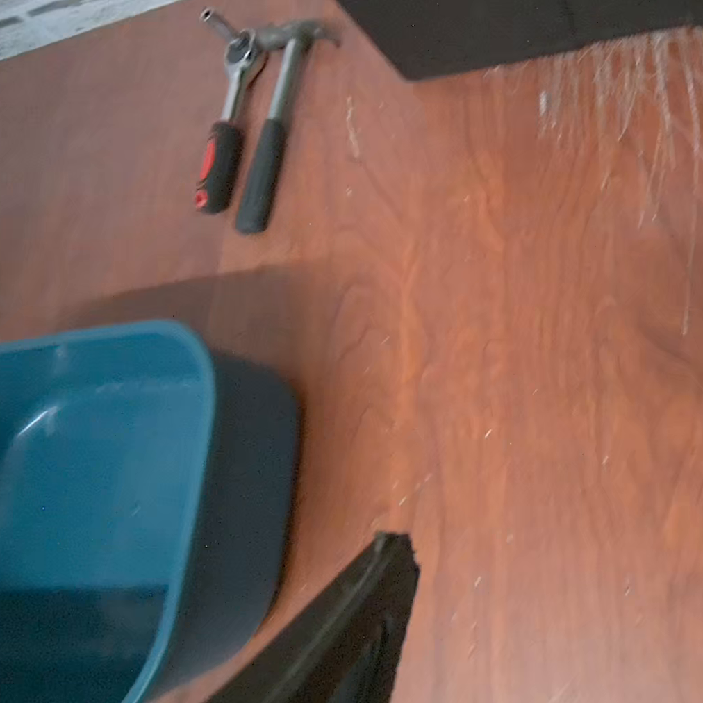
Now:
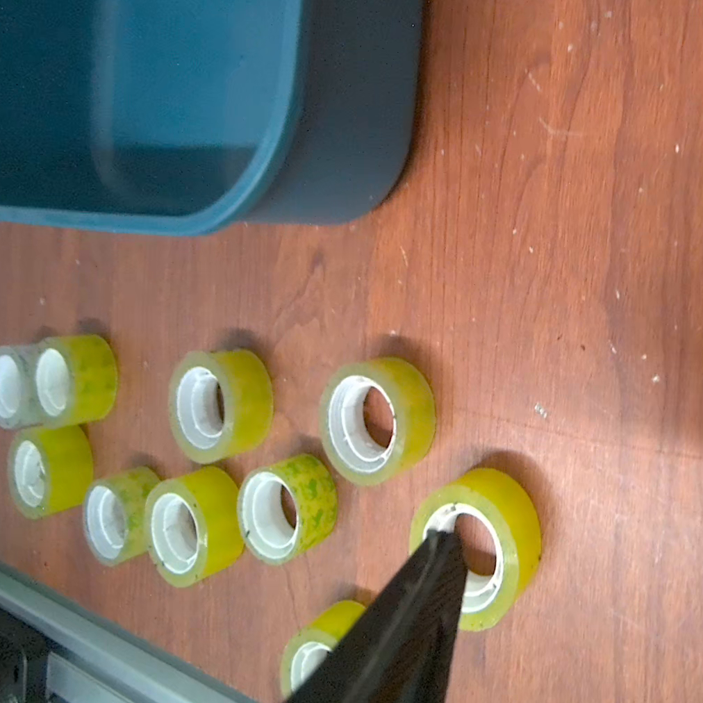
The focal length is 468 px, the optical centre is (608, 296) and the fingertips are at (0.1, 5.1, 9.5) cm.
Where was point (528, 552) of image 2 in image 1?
out of view
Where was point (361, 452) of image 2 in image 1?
out of view
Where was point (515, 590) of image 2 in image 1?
out of view
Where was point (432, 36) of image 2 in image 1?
[301, 489]
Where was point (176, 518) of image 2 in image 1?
out of view
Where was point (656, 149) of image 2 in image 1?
[463, 581]
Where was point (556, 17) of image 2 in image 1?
[392, 478]
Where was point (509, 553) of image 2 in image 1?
out of view
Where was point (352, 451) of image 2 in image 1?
out of view
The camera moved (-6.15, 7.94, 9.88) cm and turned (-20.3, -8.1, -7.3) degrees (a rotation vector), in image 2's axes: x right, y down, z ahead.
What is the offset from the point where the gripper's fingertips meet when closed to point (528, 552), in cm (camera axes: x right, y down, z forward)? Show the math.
Match in image 1: out of view, so can't triangulate
Depth by eye: about 16.7 cm
Right of the camera: about -2.9 cm
Down from the camera: about 8.5 cm
Offset = (right, down, depth) - fingertips = (-2.9, 8.5, 16.7) - (0.1, 5.1, 9.5) = (-3.0, 3.4, 7.2) cm
Between the fingers? no
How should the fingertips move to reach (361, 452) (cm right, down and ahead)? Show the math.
Match in image 1: out of view, so can't triangulate
Depth by eye: about 19.0 cm
Right of the camera: about -10.0 cm
Down from the camera: about 5.9 cm
Offset = (right, down, depth) - fingertips = (-10.0, 5.9, 19.0) - (0.1, 5.1, 9.5) = (-10.1, 0.8, 9.5) cm
Between the fingers? no
